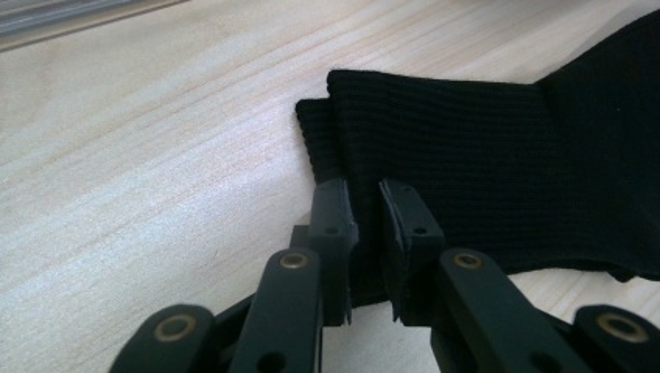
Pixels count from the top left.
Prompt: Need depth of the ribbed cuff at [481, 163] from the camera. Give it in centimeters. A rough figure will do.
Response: 13 cm

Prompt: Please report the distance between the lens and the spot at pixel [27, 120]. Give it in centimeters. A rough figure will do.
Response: 10 cm

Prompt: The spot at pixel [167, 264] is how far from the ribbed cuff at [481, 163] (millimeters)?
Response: 113 mm

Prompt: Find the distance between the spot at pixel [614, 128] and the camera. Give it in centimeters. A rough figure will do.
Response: 16 cm

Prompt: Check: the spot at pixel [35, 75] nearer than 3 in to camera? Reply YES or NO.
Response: NO

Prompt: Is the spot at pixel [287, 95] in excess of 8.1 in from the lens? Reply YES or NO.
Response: NO

